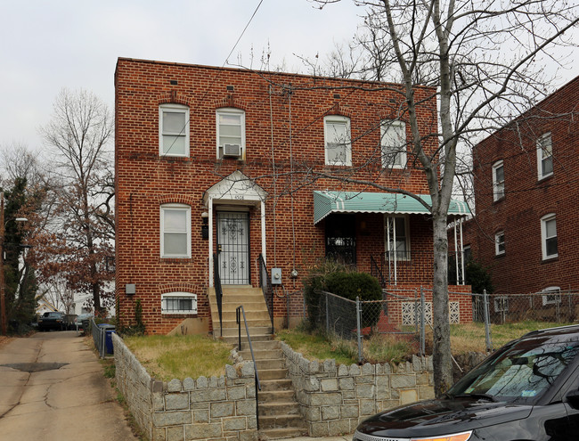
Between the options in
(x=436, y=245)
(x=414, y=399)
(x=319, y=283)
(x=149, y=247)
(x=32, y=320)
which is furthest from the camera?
(x=32, y=320)

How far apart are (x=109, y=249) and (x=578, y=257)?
25.9 m

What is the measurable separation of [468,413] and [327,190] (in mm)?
13170

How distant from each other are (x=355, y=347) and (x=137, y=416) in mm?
4174

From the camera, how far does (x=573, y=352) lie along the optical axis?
552 centimetres

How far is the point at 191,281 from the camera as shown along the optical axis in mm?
17047

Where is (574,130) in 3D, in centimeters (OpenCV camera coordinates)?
(855, -269, 1934)

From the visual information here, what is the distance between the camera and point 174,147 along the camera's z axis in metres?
17.6

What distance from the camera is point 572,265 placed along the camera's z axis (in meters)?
20.4

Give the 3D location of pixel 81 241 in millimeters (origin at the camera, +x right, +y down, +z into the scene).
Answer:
(-12107, 1244, 37594)

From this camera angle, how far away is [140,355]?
12633 mm

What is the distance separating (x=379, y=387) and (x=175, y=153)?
904 cm

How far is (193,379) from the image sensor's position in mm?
10242

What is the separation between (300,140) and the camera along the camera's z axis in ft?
60.4

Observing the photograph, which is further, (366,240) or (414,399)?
(366,240)

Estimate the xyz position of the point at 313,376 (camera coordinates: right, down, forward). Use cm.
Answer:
(42, 268, 1111)

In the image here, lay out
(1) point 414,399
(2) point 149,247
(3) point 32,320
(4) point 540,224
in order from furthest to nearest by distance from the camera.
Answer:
(3) point 32,320 → (4) point 540,224 → (2) point 149,247 → (1) point 414,399

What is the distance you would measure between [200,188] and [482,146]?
1165 centimetres

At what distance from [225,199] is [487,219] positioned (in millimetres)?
13003

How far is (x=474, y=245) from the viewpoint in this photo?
27.4 m

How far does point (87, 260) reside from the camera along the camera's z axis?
36312mm

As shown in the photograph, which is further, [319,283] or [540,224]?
[540,224]
